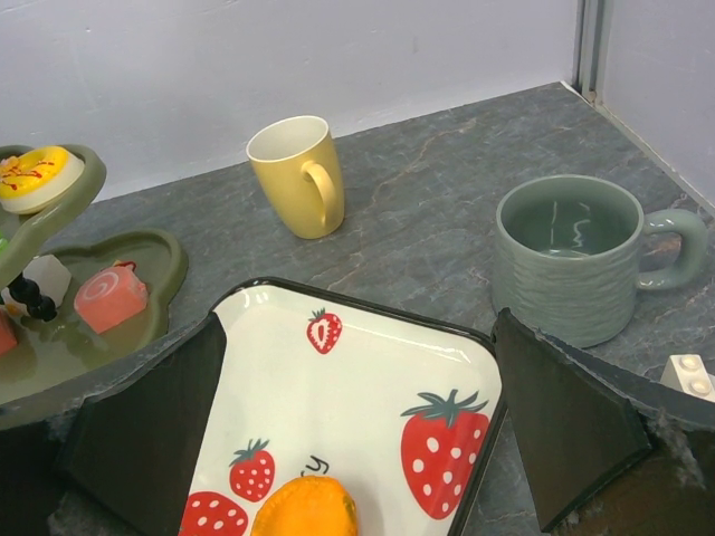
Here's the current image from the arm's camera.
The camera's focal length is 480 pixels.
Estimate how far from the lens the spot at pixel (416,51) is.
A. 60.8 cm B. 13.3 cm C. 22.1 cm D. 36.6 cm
A
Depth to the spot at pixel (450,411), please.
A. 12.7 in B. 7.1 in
A
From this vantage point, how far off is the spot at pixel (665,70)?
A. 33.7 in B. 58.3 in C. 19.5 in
C
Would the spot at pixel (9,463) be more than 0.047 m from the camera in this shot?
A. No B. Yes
B
